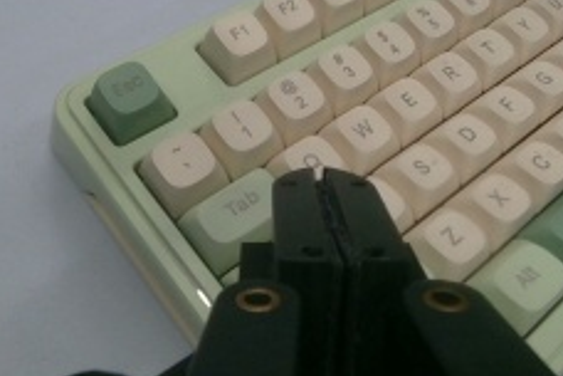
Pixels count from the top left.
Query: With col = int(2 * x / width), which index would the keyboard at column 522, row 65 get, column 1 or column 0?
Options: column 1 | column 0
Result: column 1
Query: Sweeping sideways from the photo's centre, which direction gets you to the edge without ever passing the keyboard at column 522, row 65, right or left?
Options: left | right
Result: left
